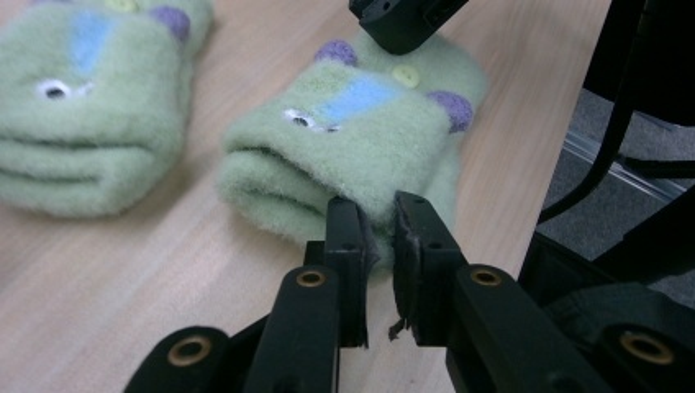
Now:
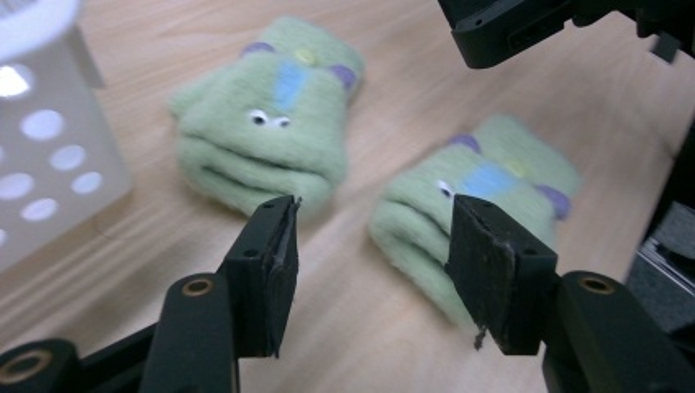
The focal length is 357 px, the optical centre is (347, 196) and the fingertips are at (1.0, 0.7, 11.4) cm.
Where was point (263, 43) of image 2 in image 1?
out of view
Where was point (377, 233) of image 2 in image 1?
[226, 195]
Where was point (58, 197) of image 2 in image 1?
out of view
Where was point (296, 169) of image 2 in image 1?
[103, 145]
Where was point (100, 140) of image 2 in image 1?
out of view
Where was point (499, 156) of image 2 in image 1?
[384, 63]
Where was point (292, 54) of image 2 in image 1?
[101, 3]
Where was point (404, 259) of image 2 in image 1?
[272, 216]
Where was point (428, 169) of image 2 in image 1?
[277, 102]
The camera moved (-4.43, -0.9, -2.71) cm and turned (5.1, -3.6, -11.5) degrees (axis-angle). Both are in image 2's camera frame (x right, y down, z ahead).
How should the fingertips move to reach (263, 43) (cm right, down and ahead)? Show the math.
In image 1: out of view, so can't triangulate
Estimated depth ≈ 17.3 cm
Right of the camera = (x - centre x) * depth / focal length = (263 - 347) * 17.3 / 357 = -4.1 cm
Down from the camera = (y - centre y) * depth / focal length = (43 - 196) * 17.3 / 357 = -7.4 cm
From the fingertips = (right, down, depth) - fingertips = (-4.1, -7.4, 17.3) - (1.0, 0.7, 11.4) = (-5.1, -8.1, 5.9) cm
If I closed now, would that point be between the fingertips? no
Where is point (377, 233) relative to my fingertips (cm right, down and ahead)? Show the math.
In image 1: (226, 195)
Lens distortion: small
With the camera's turn undone = (226, 195) rotated by (-5.1, 3.6, 11.5) degrees = (250, 205)
Disparity in x = 250 - 377 = -127 px
Pixels from centre = 250 - 347 = -97 px
Depth = (focal length * move right - pixels from centre * move ahead) / disparity = (357 * (-4.43) - (-97) * (-2.71)) / (-127) = (-1581.51 - 262.87) / (-127) = -1844.38 / (-127) = 14.5 cm
Right of the camera = (x - centre x) * depth / focal length = (377 - 347) * 14.5 / 357 = 1.2 cm
Down from the camera = (y - centre y) * depth / focal length = (233 - 196) * 14.5 / 357 = 1.5 cm
From the fingertips = (right, down, depth) - fingertips = (1.2, 1.5, 14.5) - (1.0, 0.7, 11.4) = (0.2, 0.8, 3.1) cm
If I closed now, would that point be between the fingertips? no
